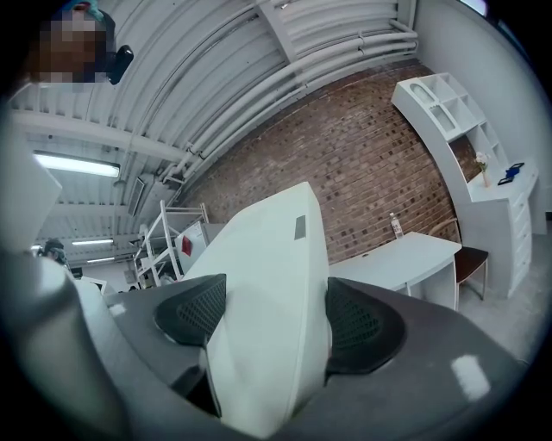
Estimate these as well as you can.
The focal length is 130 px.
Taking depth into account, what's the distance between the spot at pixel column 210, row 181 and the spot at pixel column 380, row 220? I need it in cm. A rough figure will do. 222 centimetres.
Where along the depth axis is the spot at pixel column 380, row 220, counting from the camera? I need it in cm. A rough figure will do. 96 centimetres.
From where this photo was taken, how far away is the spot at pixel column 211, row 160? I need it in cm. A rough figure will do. 184 centimetres.
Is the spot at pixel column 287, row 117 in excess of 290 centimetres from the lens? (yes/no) No.
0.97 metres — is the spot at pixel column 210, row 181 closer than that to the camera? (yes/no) No.
